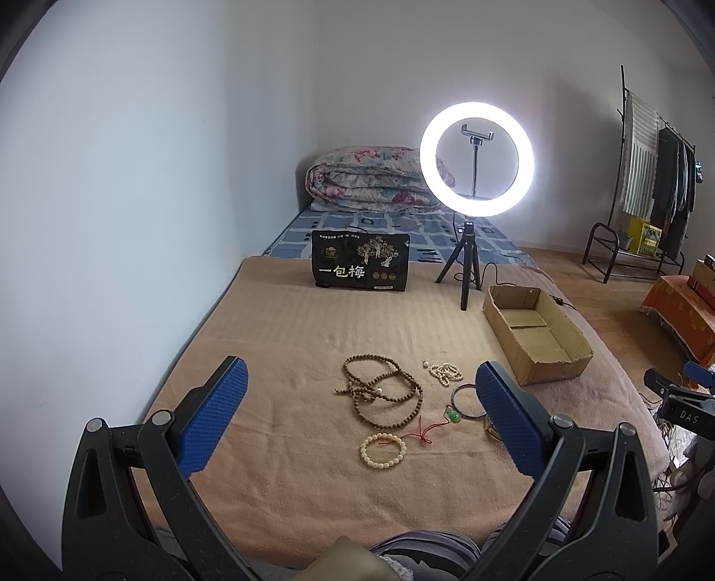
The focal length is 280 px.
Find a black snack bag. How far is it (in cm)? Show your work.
Position in the image: (361, 262)
Opposite edges: (310, 258), (408, 263)
Size in pixels = √((408 − 310)² + (263 − 258)²) = 98 px
Physical size ≈ 23.8 cm
Depth = focal length × physical size / size in pixels = 280 × 23.8 / 98 = 68.0 cm
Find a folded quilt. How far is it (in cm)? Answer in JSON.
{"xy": [371, 179], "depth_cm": 128.4}
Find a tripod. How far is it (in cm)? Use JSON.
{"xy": [468, 257], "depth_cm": 61.7}
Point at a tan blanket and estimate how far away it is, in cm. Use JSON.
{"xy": [277, 340], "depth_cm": 51.4}
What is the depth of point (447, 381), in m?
0.428
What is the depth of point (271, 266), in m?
0.768
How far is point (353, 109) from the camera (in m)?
1.512
